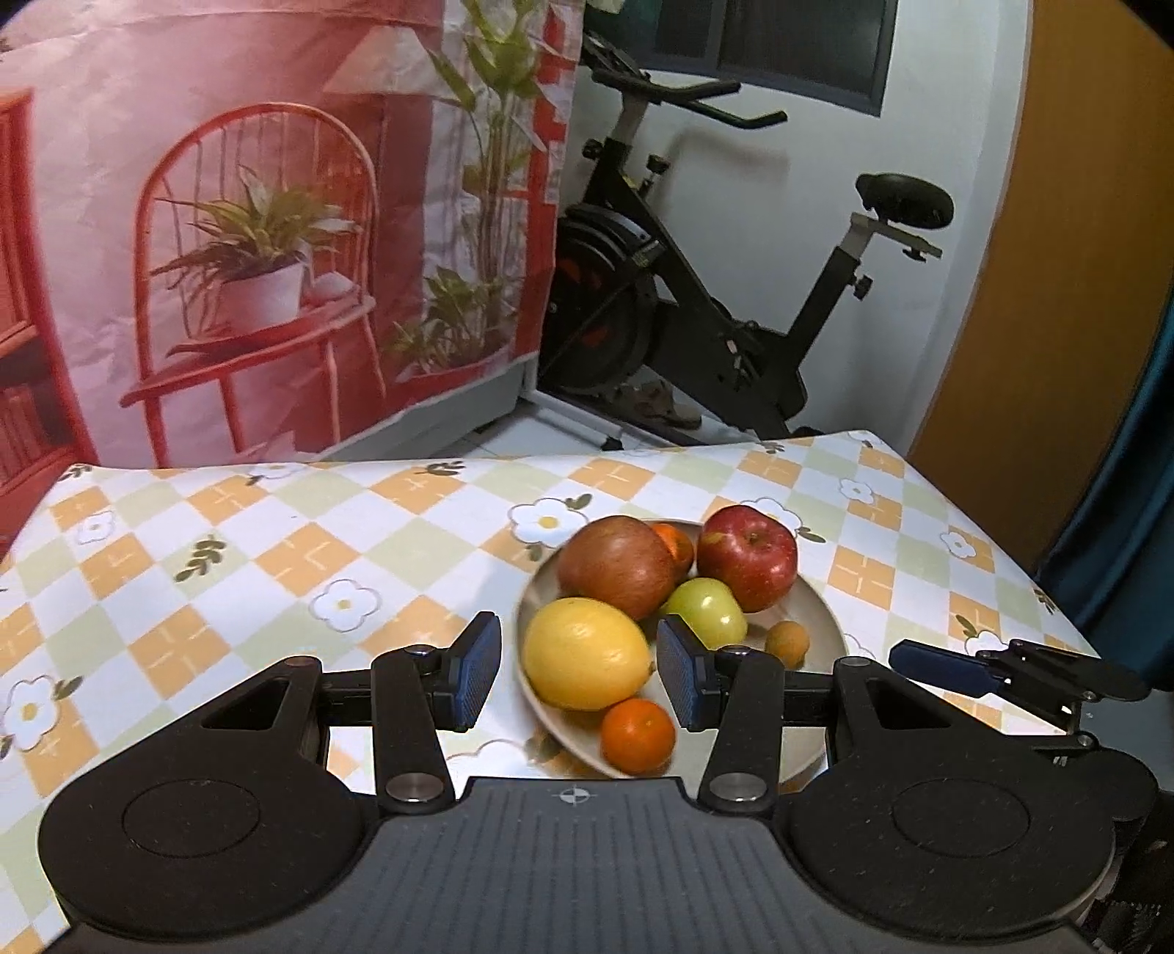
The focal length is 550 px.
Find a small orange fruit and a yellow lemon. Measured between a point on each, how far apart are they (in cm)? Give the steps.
Small orange fruit: at (637, 733), depth: about 23.4 cm
Yellow lemon: at (585, 657), depth: about 24.5 cm
Difference in the image plane: about 4.2 cm
Depth difference = 24.5 - 23.4 = 1.1 cm
Distance = sqrt(difference in the image plane^2 + depth difference^2) = sqrt(4.2^2 + 1.1^2) = 4.3 cm
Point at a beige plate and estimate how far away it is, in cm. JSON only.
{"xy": [577, 730], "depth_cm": 24.7}
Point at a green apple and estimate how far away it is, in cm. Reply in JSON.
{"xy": [703, 601], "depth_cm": 28.4}
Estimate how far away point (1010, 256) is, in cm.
54.4
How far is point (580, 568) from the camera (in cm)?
29.2
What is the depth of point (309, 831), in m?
0.049
